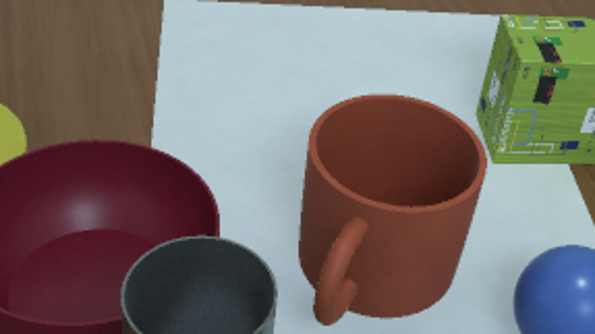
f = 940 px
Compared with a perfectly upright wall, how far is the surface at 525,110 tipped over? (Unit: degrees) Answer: approx. 0°
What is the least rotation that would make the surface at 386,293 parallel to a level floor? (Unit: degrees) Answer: approx. 88°
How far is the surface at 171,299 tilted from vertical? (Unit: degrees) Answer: approx. 0°
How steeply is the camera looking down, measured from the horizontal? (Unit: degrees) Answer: approx. 41°
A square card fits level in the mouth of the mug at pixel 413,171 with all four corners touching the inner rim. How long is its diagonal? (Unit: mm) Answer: approx. 79 millimetres
